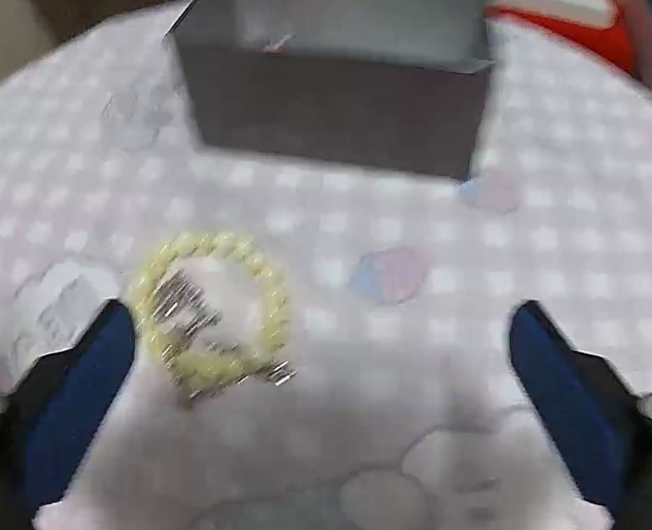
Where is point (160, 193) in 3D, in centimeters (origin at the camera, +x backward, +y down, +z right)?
(-23.1, -3.3, -8.1)

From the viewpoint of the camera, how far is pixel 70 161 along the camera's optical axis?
0.244 meters

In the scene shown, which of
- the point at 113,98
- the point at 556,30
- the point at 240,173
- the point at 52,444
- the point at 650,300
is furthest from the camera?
the point at 556,30

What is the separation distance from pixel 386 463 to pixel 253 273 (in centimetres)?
9.4

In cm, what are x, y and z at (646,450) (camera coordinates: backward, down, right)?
(-6.5, 3.3, 5.2)

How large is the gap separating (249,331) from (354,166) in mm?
93

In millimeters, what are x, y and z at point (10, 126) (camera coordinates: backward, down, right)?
(-262, -80, -203)

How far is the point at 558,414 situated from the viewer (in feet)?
0.288

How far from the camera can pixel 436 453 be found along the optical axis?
16.7cm

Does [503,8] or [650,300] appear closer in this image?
[650,300]

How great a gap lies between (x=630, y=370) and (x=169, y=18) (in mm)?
358

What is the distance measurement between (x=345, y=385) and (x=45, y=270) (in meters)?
0.146

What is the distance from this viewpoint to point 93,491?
0.521 ft

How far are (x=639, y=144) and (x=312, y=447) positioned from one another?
23.6cm

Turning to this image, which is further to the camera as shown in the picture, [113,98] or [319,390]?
[113,98]

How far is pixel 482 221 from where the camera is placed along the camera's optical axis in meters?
0.218

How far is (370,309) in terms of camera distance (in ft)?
0.650

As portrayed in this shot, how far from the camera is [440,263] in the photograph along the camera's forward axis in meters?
0.208

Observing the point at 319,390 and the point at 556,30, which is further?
the point at 556,30

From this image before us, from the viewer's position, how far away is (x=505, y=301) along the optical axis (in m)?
0.197

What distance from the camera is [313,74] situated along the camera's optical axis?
0.187 metres

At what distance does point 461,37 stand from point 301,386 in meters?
0.196

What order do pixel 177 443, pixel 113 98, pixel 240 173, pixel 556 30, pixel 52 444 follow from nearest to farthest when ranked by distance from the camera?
pixel 52 444 → pixel 177 443 → pixel 240 173 → pixel 113 98 → pixel 556 30
